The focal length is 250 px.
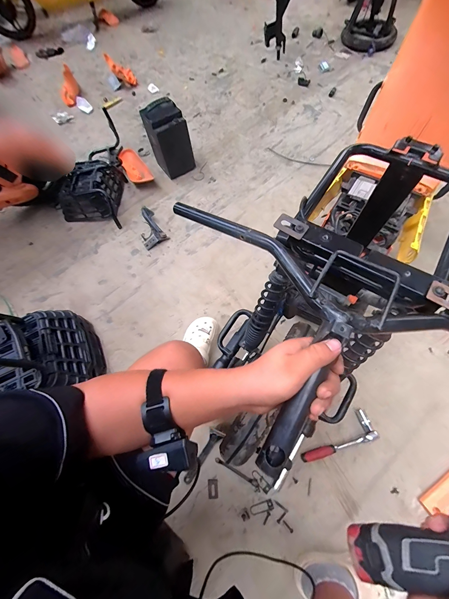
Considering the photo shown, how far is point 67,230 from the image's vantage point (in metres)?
1.156

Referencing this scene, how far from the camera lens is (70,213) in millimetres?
1144

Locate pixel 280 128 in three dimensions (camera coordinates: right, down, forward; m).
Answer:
(0.329, -1.008, 1.491)

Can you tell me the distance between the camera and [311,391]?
27.9cm

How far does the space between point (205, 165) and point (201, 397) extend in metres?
1.364

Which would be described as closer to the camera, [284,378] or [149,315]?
[284,378]

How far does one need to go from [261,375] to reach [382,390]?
778 mm

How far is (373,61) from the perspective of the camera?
1.775 meters

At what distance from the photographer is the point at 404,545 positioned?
0.873 ft

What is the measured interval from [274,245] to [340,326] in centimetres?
14.3

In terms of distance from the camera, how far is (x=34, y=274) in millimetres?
1067

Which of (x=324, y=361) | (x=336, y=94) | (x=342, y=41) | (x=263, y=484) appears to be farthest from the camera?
(x=342, y=41)

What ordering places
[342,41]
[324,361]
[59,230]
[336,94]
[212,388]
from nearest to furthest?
[324,361]
[212,388]
[59,230]
[336,94]
[342,41]

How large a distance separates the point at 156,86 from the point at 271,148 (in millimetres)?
1112

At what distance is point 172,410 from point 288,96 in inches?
78.59

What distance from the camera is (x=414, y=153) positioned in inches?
16.65

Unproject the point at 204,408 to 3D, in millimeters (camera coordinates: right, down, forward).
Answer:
(-24, 129, 299)

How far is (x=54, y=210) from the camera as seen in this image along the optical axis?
1207mm

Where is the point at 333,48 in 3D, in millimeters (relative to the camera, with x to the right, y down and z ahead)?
(823, -1895, 1907)

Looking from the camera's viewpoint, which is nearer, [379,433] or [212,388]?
[212,388]

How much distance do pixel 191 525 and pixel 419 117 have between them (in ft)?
4.472

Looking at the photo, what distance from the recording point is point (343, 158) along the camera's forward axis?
1.440 ft

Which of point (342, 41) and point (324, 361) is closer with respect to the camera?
point (324, 361)
